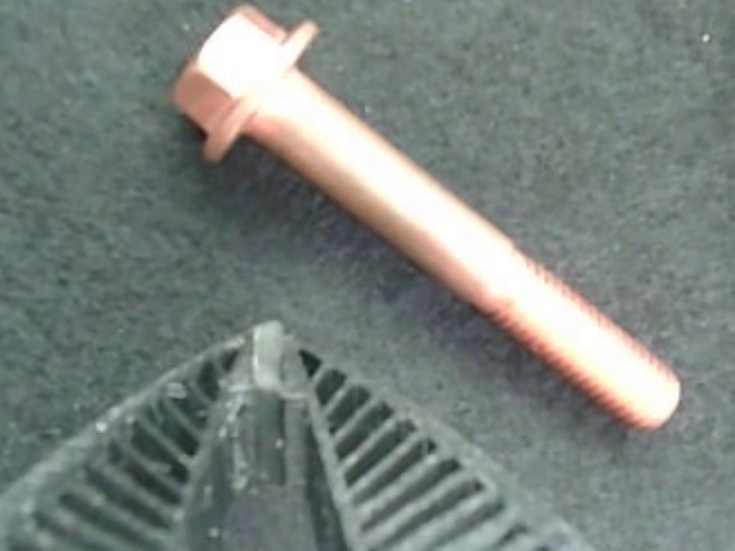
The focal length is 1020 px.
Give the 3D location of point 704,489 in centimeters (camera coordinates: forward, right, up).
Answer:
(13.4, 4.3, -2.7)

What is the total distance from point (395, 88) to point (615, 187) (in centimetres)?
3.1

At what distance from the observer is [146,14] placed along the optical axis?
125mm

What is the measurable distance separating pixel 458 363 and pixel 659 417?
0.025 m

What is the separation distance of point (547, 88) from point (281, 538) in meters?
0.066

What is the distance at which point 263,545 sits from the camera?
12.8 centimetres

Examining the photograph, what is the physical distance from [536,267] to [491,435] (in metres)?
0.023

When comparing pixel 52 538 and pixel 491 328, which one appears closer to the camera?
pixel 52 538

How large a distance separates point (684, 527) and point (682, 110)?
0.054 m

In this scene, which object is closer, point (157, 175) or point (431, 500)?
point (431, 500)

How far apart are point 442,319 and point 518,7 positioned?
41 mm

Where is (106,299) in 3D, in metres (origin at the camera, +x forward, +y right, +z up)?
(0.125, -0.032, -0.003)

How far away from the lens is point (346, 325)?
128 millimetres

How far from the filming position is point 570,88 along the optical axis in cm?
13.0

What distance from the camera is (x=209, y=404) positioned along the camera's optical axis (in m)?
0.112

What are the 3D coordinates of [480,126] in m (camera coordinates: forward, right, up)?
(0.129, 0.015, 0.019)

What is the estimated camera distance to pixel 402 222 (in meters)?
0.119

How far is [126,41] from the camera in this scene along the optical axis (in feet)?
0.410

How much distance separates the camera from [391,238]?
121mm

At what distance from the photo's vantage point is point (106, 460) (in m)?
0.101

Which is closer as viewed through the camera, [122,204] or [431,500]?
[431,500]
